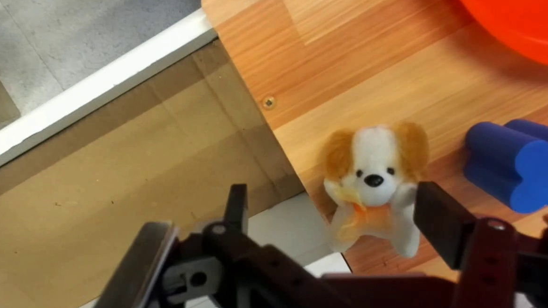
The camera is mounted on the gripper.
I want the one farther from the camera, the blue block at [535, 169] or pixel [100, 93].
Pixel [100, 93]

Q: distance between pixel [223, 98] and the blue block at [535, 169]? Report lengths in inches.
Around 7.7 inches

what is distance of pixel [468, 25] to the camera
Report lengths in inches.
Around 6.6 inches

